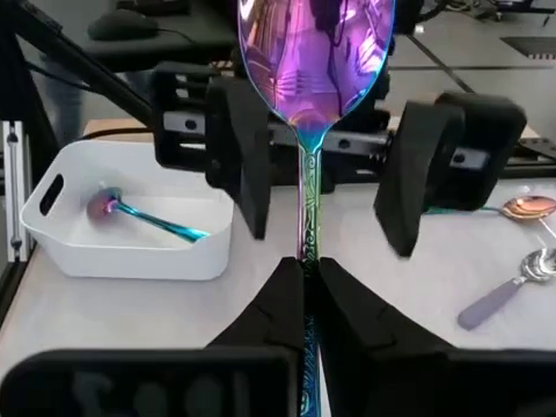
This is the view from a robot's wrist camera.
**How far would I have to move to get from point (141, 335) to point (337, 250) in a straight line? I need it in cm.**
about 22.6 cm

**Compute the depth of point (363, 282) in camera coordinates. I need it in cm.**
about 40.9 cm

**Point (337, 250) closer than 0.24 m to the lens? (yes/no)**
no

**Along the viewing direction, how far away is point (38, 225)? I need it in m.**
about 0.351 m

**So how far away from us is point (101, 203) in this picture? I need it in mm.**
about 419 mm

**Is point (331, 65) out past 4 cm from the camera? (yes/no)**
yes

